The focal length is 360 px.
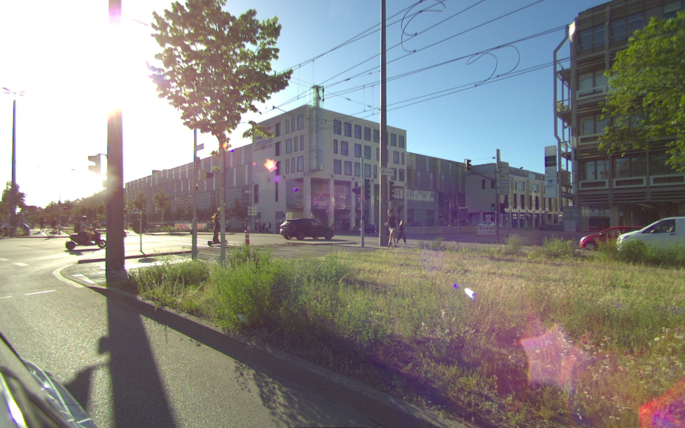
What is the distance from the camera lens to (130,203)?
214 ft

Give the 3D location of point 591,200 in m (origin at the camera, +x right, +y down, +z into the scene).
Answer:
(22.69, -1.04, 31.75)

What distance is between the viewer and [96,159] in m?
9.99

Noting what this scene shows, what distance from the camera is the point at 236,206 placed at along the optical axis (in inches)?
2708

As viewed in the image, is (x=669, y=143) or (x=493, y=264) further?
(x=669, y=143)

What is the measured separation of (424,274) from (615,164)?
32798mm

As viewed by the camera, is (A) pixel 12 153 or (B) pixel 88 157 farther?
(A) pixel 12 153

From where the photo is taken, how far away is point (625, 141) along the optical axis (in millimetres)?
25353

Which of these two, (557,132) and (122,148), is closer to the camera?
(122,148)

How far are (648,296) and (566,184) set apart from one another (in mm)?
33710

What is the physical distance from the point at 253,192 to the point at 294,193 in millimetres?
13567

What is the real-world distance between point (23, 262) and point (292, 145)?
51.3 m

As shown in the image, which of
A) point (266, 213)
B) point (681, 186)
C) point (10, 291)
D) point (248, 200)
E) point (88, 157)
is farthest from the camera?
point (248, 200)

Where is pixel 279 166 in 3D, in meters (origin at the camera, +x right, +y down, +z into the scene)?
(-10.68, -8.33, 65.87)

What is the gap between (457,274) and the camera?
27.7 ft

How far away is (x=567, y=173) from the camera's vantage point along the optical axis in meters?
36.8

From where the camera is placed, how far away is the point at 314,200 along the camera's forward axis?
64617mm

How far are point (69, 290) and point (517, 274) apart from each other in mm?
9740

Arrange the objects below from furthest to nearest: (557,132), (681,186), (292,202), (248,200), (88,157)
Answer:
1. (248,200)
2. (292,202)
3. (557,132)
4. (681,186)
5. (88,157)

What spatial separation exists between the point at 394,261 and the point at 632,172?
3658cm

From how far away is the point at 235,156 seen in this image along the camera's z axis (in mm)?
77755

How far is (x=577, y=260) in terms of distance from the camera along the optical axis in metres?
11.4

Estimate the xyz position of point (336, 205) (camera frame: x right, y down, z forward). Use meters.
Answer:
(-0.19, -1.34, 67.98)
